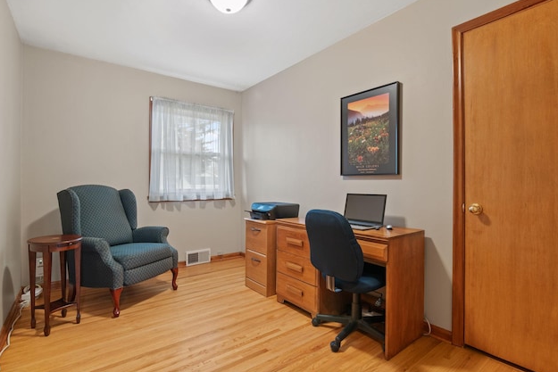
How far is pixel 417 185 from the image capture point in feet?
7.42

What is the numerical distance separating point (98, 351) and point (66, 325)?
22.8 inches

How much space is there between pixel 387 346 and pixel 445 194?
1103 mm

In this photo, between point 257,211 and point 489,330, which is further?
point 257,211

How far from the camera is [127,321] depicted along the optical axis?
234 cm

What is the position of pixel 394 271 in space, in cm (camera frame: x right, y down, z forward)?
(74, 55, 189)

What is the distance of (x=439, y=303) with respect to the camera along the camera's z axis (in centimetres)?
210

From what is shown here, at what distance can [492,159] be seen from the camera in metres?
1.85

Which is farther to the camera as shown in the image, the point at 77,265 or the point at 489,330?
the point at 77,265

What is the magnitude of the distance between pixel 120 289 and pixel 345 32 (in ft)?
9.94

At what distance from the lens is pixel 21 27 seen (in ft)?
8.66

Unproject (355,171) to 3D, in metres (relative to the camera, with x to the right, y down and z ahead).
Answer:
(0.70, -0.13, 2.70)

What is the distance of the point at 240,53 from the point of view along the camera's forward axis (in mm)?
3157

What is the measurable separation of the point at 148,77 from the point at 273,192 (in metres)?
2.12

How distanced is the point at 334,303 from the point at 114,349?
5.36 ft

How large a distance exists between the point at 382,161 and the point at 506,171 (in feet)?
2.84

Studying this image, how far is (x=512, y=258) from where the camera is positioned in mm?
1765

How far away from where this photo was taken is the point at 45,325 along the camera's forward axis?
6.84 feet

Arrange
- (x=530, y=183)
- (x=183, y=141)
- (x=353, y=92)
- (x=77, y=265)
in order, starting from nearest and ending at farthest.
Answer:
(x=530, y=183) < (x=77, y=265) < (x=353, y=92) < (x=183, y=141)

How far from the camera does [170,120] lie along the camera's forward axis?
377 cm

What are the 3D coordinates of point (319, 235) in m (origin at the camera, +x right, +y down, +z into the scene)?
(0.27, 0.33, 2.00)

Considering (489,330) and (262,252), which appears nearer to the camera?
(489,330)

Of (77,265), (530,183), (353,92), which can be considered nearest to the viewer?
(530,183)
